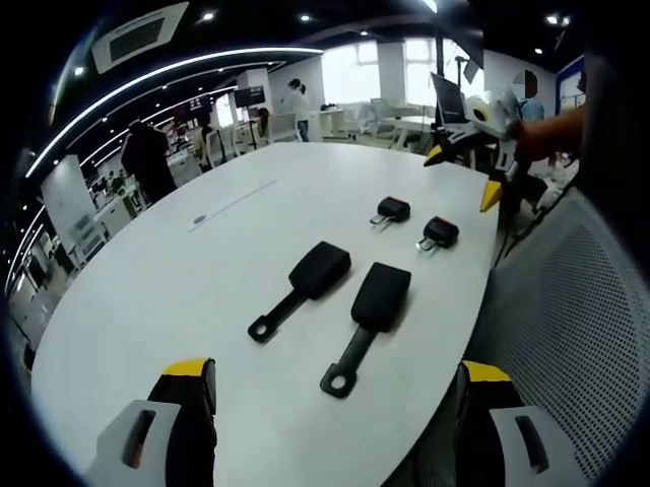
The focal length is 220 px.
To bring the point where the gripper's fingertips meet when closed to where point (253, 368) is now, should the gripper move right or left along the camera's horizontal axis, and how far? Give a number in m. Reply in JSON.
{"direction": "left", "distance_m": 0.093}

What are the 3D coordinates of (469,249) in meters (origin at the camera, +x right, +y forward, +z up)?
(0.224, 0.309, 0.015)

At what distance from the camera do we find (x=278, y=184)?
1.802ft

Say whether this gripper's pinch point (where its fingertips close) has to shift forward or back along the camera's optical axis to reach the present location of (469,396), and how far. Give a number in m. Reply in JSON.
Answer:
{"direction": "back", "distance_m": 0.054}

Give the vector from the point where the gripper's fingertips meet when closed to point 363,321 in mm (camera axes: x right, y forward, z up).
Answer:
(26, 103, -7)

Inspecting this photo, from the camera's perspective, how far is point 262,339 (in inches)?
8.88

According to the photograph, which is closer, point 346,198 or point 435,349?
point 435,349

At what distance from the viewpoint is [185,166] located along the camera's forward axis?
1.87 m

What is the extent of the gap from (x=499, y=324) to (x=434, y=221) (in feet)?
0.64

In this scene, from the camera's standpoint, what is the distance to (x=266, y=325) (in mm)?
238

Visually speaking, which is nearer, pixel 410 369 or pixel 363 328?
pixel 410 369

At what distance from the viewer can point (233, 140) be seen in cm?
237.3

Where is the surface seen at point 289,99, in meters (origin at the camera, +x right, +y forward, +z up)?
(-0.817, 3.075, 2.873)

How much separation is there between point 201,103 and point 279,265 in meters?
4.43

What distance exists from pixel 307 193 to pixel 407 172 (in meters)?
0.29

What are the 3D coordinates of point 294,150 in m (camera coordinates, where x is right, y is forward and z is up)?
(-0.175, 0.827, 0.459)

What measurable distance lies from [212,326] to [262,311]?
7.5cm

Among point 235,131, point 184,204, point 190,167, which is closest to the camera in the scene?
point 184,204

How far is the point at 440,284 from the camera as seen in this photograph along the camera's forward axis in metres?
0.27

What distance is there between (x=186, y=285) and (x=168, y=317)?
0.216 ft

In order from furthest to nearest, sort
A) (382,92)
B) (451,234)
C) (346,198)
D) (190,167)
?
(382,92) > (190,167) > (346,198) > (451,234)

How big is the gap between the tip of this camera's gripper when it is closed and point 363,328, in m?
0.12

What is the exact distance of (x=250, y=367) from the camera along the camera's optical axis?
203 mm

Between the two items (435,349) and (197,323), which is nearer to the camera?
(435,349)

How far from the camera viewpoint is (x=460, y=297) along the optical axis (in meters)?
0.24

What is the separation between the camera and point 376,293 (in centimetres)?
23.0

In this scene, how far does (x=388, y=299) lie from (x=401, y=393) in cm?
10.0
